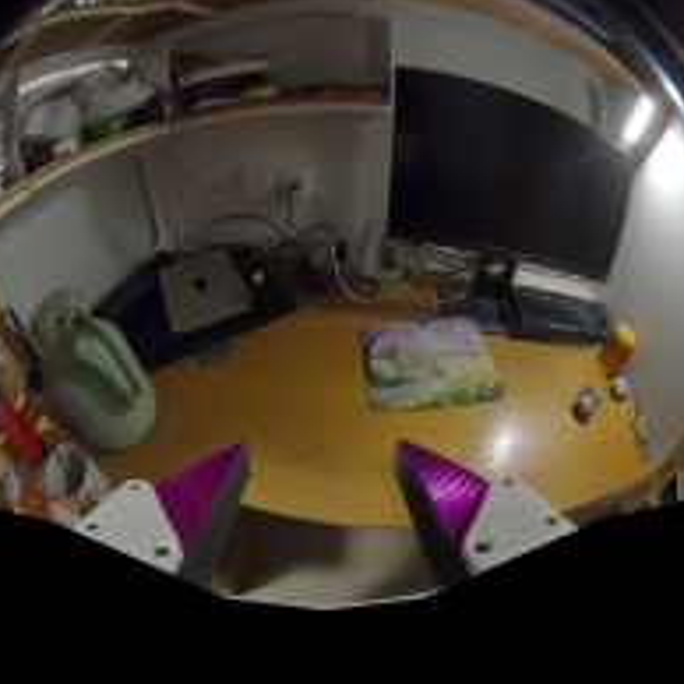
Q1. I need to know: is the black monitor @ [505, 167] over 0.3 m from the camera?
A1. Yes

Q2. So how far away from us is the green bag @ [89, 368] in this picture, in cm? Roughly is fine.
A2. About 29 cm from the camera.

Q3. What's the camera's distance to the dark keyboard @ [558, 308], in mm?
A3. The depth is 621 mm.

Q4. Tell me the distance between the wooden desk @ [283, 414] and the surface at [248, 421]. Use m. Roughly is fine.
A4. That's roughly 0.06 m.

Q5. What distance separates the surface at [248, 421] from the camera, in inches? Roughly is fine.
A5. The camera is 19 in from the surface at [248, 421].

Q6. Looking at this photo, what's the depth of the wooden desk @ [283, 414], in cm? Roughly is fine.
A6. 49 cm.

